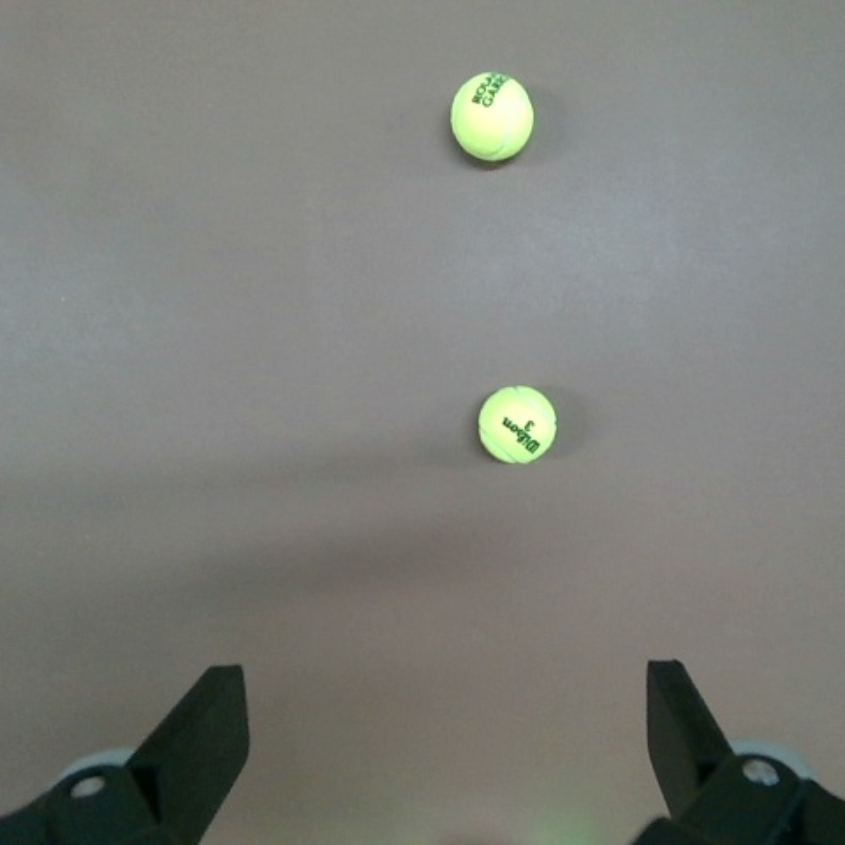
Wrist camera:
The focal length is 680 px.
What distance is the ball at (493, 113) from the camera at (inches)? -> 21.3 inches
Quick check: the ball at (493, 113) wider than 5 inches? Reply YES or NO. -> NO
